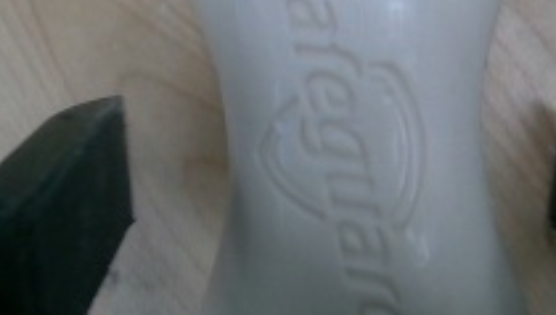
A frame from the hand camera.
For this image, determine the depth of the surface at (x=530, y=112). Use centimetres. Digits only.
10.3
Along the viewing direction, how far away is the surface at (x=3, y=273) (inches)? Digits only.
2.5
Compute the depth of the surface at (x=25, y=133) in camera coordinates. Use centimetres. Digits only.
11.9
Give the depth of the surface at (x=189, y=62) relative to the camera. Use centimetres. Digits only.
11.3
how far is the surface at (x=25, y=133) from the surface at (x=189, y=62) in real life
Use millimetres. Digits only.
37
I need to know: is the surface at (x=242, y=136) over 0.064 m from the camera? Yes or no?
Yes.
